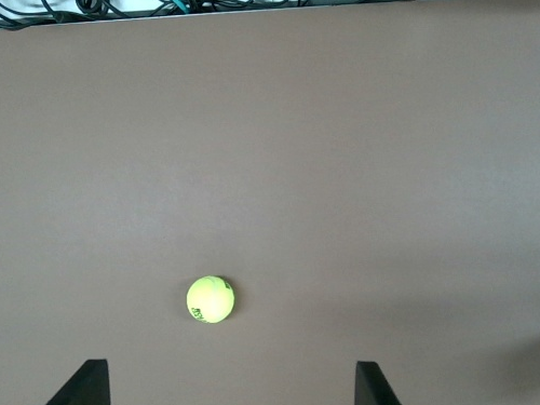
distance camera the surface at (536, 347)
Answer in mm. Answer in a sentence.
The surface at (536, 347) has a depth from the camera of 619mm.
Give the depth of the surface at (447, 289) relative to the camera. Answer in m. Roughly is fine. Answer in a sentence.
In this image, the depth of the surface at (447, 289) is roughly 0.63m.
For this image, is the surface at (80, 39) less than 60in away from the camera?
yes
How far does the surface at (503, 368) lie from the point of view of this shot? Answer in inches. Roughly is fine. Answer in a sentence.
The surface at (503, 368) lies at roughly 24in from the camera.
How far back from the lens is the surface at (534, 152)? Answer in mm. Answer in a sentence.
In camera coordinates, the surface at (534, 152) has a depth of 633mm.
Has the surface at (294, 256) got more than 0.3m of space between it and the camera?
yes
